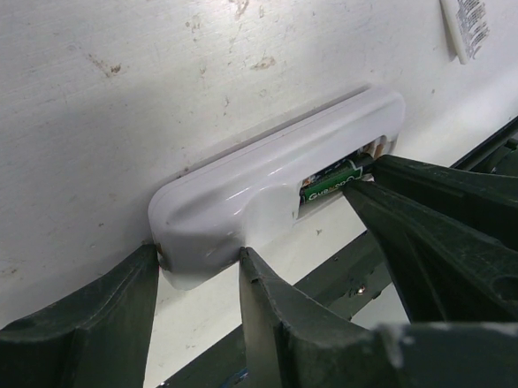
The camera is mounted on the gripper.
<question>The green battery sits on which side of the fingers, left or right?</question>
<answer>Measured against the claw, the green battery lies right.</answer>
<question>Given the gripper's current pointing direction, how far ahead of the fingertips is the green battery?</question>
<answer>Counting only the direction the gripper points, the green battery is ahead of the jaw tips by 3.9 cm.</answer>
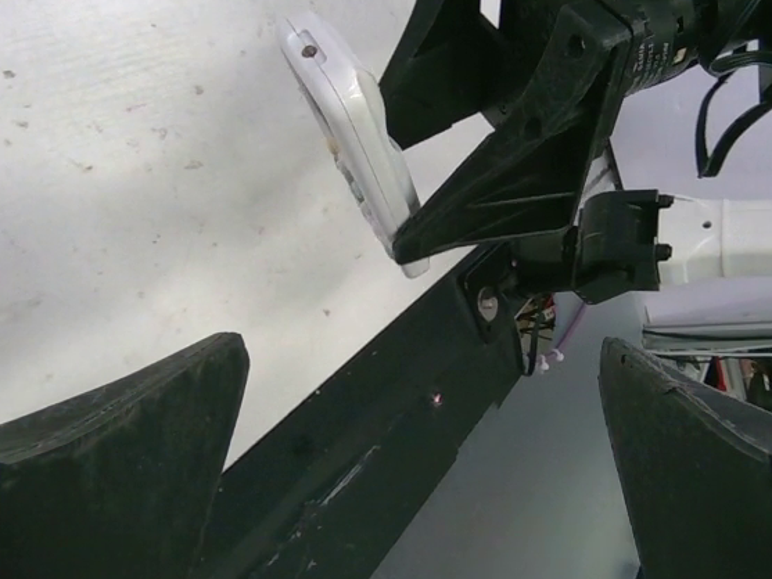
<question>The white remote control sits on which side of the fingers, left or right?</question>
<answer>Measured against the claw, the white remote control lies left.</answer>
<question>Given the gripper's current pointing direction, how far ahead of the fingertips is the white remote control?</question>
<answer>Counting only the direction the gripper points, the white remote control is ahead of the jaw tips by 7.8 cm.</answer>
